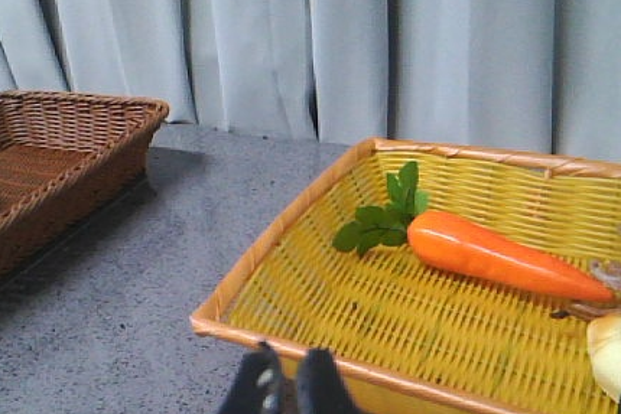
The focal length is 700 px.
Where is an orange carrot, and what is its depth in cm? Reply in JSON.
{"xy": [452, 244], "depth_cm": 49.9}
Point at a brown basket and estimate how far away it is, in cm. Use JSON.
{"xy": [51, 155], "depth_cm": 78.0}
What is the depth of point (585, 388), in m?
0.41
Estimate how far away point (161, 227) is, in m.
0.63
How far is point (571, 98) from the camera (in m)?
0.66
